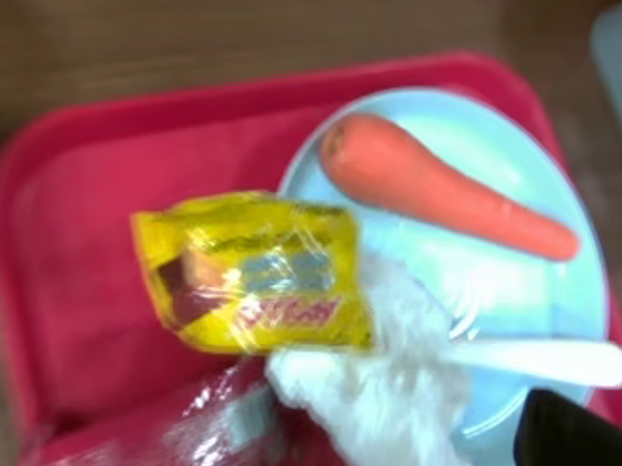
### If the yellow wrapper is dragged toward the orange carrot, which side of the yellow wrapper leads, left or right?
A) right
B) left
A

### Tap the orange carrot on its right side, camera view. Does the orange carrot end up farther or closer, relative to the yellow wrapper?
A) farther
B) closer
B

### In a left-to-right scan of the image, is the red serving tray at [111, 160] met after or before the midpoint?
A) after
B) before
B

